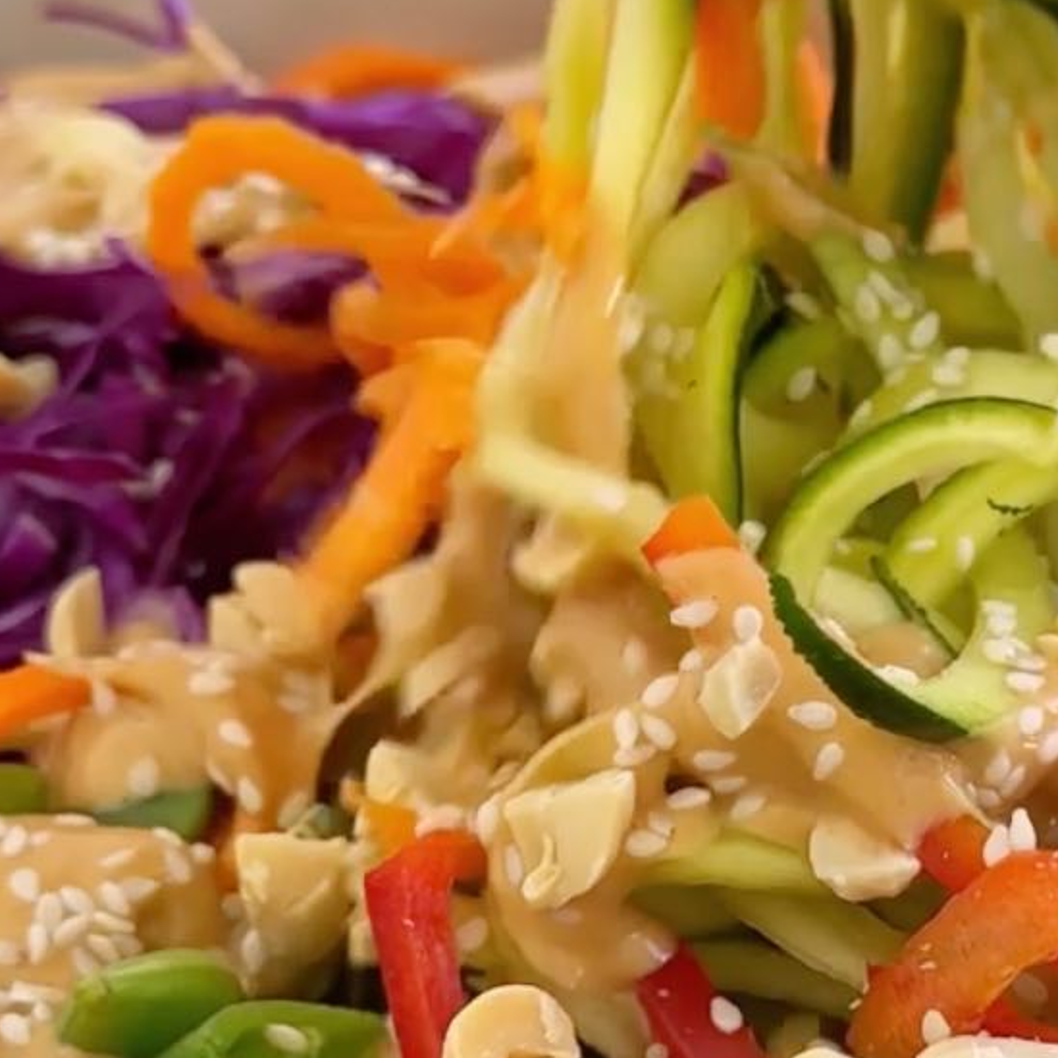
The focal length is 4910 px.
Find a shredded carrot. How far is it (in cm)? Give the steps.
Position in the image: (396, 476)
Endpoints: (326, 613), (461, 349)
Span in the image = sqrt((461 - 326)^2 + (613 - 349)^2) = 297 px
Actual span: about 2.8 cm
Depth = focal length * actual span / span in the image = 4910 * 2.8 / 297 = 46.3 cm
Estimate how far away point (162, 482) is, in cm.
52.3
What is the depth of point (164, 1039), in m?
0.412
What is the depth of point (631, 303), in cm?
43.3
